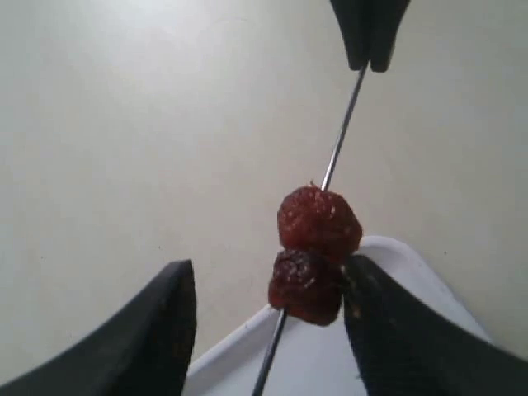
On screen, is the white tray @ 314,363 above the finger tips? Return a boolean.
False
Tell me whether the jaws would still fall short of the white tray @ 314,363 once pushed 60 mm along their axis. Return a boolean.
True
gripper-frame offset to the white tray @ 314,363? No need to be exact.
Right: 3 cm, down: 13 cm and forward: 10 cm
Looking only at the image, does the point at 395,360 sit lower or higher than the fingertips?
Lower
